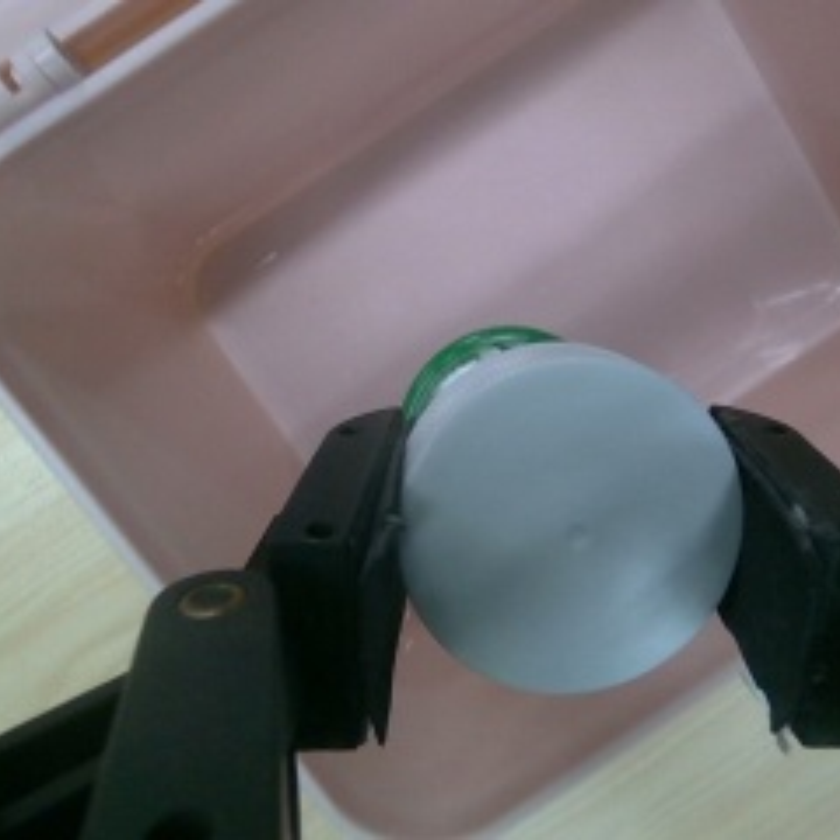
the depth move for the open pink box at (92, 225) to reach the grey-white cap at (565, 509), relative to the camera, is closer
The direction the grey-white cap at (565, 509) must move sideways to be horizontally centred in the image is left.
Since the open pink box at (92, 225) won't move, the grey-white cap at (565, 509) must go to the left in the image to meet it.
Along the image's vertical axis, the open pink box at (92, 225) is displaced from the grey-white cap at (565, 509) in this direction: up.
